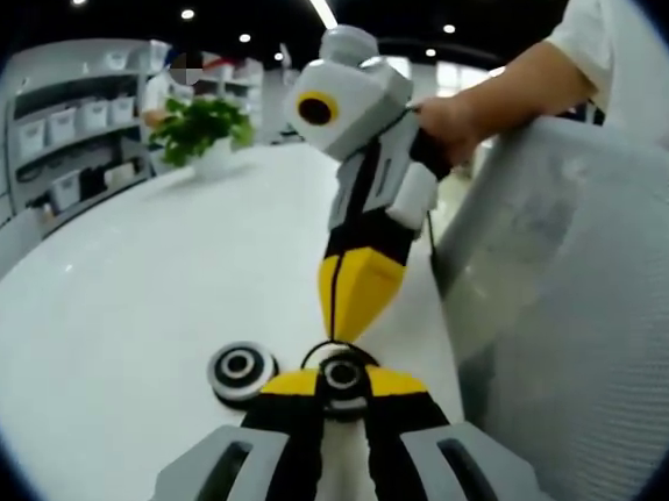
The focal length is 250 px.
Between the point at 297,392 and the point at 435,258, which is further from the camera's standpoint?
the point at 435,258

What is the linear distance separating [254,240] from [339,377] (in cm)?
23.2

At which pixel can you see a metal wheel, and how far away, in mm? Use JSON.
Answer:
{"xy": [342, 378], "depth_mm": 122}

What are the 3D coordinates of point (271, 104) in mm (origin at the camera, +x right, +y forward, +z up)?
(-1269, 4261, 2961)

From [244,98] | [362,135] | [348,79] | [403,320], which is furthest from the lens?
[244,98]

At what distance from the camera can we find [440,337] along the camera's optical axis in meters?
0.163

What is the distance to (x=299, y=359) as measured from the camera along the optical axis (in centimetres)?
15.1

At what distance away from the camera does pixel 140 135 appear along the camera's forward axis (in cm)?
190.7

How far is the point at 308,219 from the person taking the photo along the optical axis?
0.365 metres

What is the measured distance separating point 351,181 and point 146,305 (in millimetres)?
227

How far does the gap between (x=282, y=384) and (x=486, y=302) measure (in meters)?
0.171

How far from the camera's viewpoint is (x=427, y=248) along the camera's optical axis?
0.924 feet

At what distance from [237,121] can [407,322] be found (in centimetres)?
76.9

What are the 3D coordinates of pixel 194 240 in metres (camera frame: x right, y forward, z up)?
(-0.202, 0.318, 0.016)

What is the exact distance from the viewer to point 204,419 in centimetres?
10.6

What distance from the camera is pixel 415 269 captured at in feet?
0.797

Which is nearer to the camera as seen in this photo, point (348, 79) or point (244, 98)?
point (348, 79)

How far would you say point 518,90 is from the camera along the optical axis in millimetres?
142
